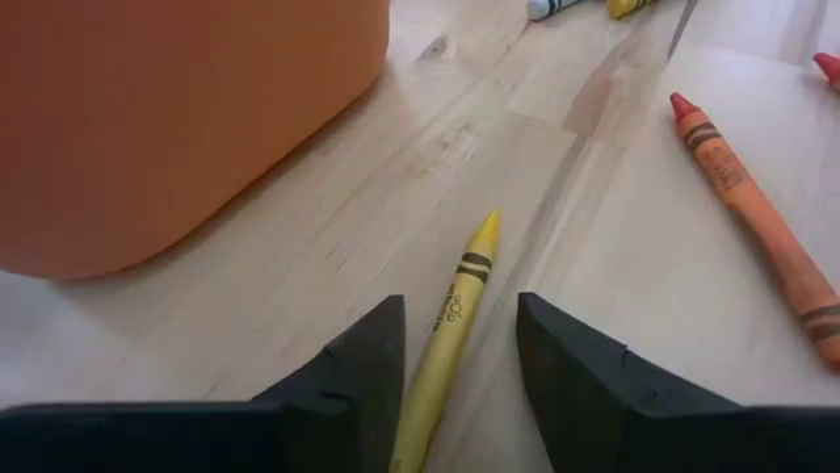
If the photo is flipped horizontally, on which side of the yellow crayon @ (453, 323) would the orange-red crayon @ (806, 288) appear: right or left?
left

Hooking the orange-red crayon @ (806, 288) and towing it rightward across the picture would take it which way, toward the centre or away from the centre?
away from the centre

